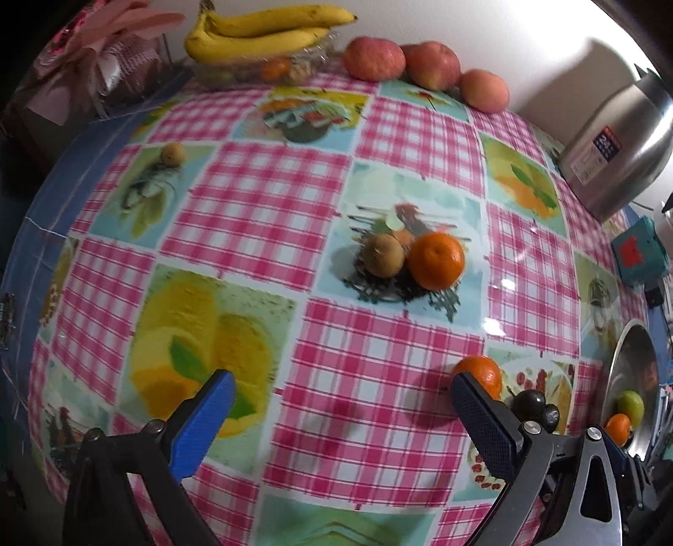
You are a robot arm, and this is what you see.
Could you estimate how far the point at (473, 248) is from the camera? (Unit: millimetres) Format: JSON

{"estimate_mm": 178}

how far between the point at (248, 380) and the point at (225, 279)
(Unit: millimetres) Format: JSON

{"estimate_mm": 66}

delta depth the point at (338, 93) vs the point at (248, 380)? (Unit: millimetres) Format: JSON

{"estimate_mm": 86}

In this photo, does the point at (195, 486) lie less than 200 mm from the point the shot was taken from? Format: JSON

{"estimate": true}

